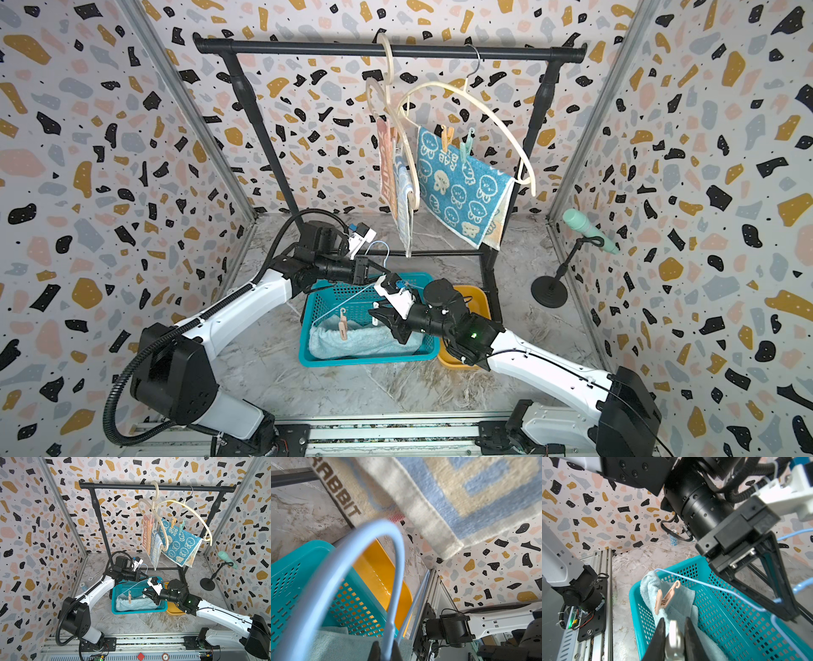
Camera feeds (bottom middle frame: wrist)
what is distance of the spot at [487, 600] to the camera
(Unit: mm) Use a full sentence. The distance between the lens and the spot at [487, 600] is 809 millimeters.
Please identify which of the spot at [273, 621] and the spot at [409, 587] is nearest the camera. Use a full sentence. In the comparison between the spot at [273, 621] and the spot at [409, 587], the closer to the camera is the spot at [273, 621].
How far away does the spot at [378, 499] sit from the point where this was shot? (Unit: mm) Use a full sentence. The picture puts the spot at [378, 499] at a depth of 109 millimeters.
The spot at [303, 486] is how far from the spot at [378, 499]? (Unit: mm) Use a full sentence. The Euclidean distance from the spot at [378, 499] to the spot at [303, 486] measures 330 millimeters.
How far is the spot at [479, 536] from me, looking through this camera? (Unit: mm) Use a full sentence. Relative to the camera, the spot at [479, 536] sits at a depth of 109 millimeters.
